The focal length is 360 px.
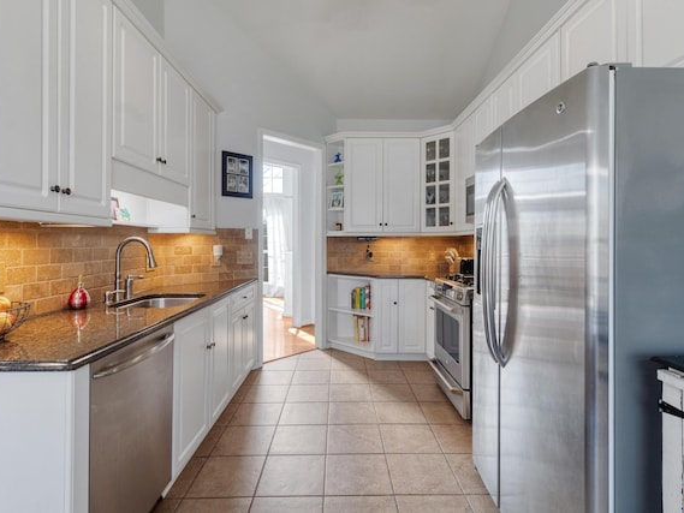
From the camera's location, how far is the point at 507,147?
1.46m

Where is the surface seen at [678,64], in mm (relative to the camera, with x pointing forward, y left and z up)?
(1227, -1179, 673)

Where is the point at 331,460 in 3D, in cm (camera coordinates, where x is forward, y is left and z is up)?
(204, 6, -117)

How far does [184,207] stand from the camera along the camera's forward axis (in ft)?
8.67

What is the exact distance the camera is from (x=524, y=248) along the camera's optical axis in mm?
1300

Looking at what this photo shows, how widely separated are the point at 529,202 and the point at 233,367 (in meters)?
2.31

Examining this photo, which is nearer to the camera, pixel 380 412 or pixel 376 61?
pixel 380 412

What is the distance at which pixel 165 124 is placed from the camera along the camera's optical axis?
2256 mm

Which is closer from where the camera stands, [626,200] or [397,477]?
[626,200]

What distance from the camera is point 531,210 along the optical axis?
1.26 metres

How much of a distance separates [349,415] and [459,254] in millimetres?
2286

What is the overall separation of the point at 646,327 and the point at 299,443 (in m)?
1.91

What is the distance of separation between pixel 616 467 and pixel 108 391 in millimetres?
1594

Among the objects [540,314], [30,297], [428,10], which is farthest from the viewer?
[428,10]

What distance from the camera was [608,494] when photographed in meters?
0.99

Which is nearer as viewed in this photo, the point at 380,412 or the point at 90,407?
the point at 90,407

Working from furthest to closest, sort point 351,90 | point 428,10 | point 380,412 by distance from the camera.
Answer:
point 351,90 → point 428,10 → point 380,412

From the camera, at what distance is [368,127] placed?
4.53 metres

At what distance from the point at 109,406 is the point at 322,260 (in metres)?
3.07

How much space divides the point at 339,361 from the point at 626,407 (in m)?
3.00

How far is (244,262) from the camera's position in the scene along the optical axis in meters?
3.50

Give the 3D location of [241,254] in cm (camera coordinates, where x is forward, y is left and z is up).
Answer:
(347, 98, 2)

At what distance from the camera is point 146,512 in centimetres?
151
